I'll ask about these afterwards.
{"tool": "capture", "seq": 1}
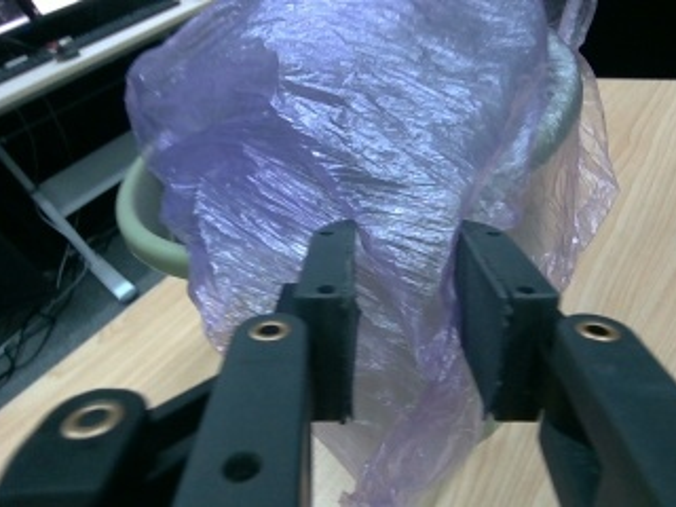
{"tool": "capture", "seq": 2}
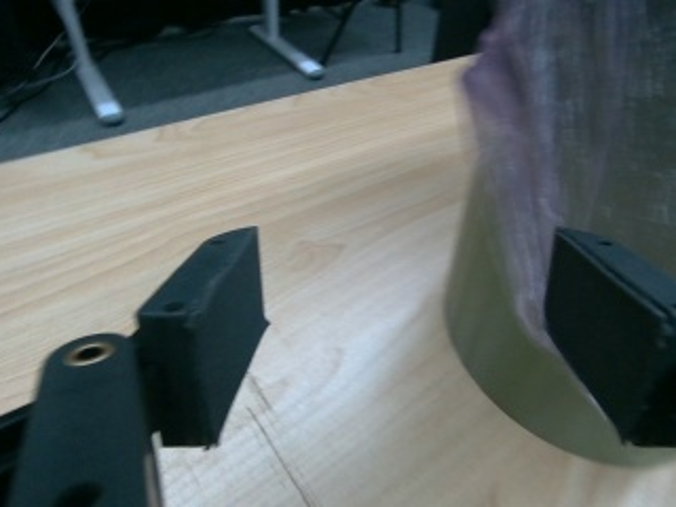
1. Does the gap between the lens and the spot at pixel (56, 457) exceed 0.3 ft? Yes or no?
no
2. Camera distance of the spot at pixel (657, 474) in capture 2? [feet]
0.7 ft
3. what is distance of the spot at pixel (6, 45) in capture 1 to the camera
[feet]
5.2 ft
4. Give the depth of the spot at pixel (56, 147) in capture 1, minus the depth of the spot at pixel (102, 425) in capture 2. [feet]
5.9 ft
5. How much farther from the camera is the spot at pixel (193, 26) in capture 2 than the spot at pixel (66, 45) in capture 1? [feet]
1.4 ft
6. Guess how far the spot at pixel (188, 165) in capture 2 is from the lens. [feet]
1.1 ft
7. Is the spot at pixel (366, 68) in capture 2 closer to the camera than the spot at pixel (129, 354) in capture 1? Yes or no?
no
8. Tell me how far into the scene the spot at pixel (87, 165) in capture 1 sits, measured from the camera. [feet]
6.1 ft
